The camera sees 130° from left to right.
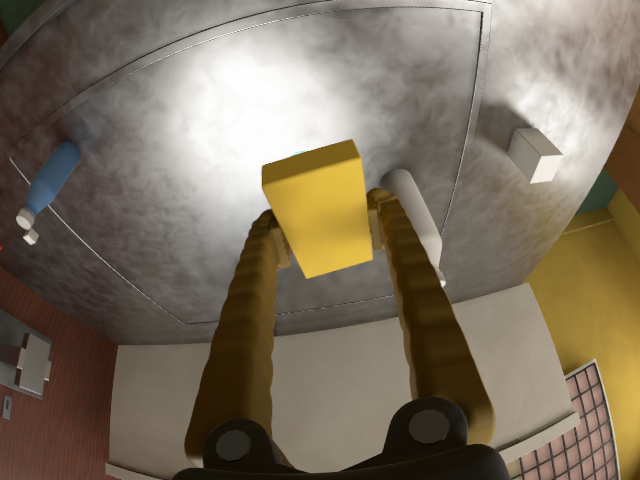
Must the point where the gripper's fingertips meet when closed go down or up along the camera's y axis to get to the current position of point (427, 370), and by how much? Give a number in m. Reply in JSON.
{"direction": "down", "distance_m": 0.050}

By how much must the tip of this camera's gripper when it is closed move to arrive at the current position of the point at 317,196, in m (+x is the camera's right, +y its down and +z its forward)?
(-0.007, -0.015, -0.045)

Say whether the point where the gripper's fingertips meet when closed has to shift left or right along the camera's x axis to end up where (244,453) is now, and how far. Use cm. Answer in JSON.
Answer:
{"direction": "left", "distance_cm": 2.3}

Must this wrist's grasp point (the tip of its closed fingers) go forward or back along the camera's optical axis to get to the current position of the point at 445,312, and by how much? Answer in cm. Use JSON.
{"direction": "back", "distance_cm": 14.6}

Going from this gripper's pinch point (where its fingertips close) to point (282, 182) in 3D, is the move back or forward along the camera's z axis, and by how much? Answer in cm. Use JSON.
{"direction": "back", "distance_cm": 6.0}

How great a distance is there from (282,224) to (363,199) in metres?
0.06

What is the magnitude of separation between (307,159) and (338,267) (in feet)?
0.38

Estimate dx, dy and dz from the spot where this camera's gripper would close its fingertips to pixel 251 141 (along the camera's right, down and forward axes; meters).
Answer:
(-0.119, -0.150, 0.207)

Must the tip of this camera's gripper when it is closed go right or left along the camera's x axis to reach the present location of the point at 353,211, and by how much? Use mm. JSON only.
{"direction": "right", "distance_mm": 19}

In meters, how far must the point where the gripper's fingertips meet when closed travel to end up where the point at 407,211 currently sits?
0.26

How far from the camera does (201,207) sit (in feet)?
1.78

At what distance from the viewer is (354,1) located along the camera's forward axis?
0.27 meters

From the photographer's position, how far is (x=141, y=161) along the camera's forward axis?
42.9 cm

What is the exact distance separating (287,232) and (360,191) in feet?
0.20

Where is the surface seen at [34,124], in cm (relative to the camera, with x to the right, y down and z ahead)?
(-53.4, -21.6, 29.9)

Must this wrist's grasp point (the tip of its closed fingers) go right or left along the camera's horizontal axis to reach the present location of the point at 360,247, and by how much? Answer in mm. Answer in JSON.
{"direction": "right", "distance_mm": 30}

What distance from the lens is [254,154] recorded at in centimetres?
46.1

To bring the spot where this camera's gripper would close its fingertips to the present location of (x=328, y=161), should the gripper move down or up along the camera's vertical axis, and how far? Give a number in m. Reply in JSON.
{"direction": "up", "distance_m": 0.036}

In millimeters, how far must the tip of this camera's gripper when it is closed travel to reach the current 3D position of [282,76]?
261

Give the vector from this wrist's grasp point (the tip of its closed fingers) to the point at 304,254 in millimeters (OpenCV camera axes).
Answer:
(-18, 26, 2)
